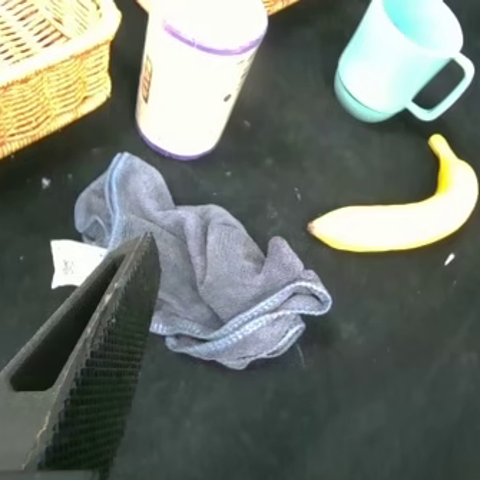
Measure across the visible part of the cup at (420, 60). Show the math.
Real span ≈ 10.4 cm
Endpoints: (340, 60), (469, 60)
Span in pixels = 469 - 340 = 129 px
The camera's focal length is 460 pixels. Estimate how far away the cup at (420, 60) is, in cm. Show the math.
Depth = focal length × real span / span in pixels = 460 × 10.4 / 129 = 37.1 cm
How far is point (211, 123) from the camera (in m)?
0.312
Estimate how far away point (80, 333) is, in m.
0.088
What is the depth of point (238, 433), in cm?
27.6
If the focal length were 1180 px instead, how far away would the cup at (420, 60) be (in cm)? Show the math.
Depth = focal length × real span / span in pixels = 1180 × 10.4 / 129 = 95.1 cm
